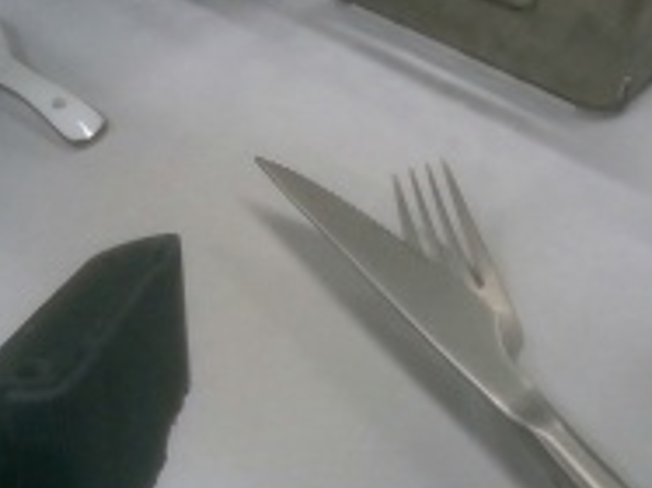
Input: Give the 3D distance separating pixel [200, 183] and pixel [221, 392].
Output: 8.9 centimeters.
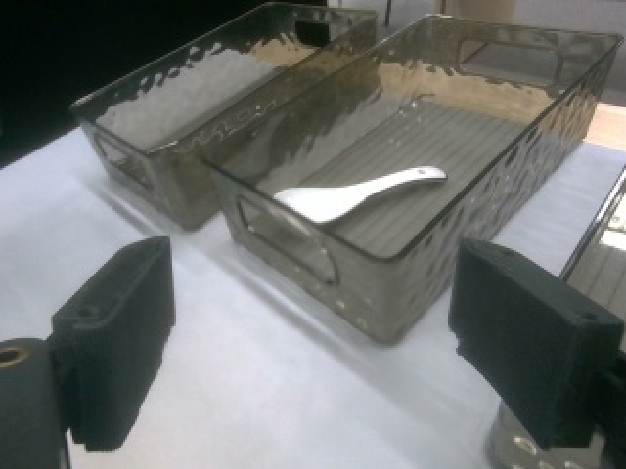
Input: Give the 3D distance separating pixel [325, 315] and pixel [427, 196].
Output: 12.6 centimeters.
